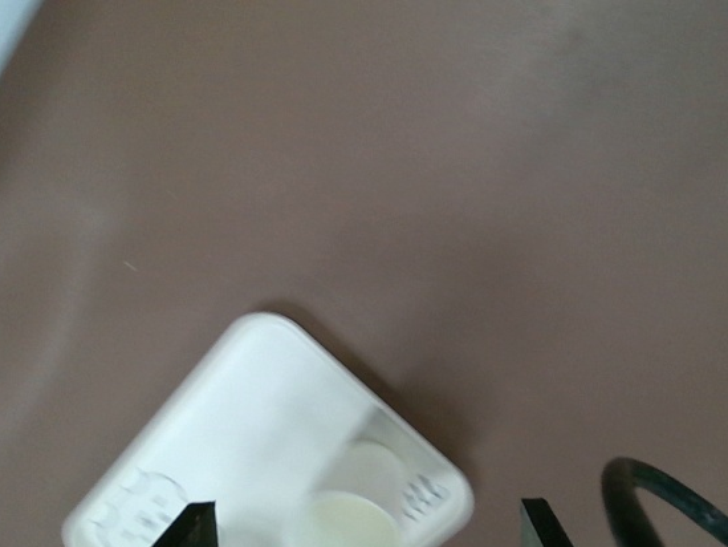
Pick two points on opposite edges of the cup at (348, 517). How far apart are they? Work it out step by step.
Real size ≈ 6.6 cm
Edge pixels: (292, 516), (398, 519)
Size in pixels = √((398 - 292)² + (519 - 516)²) = 106 px
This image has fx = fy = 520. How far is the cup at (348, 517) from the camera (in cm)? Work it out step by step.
Distance = focal length · real size / size in pixels = 520 · 6.6 / 106 = 32.4 cm
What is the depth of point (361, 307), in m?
0.360
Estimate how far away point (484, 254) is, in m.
0.338
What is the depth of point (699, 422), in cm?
35.1
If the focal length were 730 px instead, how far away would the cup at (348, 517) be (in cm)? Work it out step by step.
Distance = focal length · real size / size in pixels = 730 · 6.6 / 106 = 45.5 cm
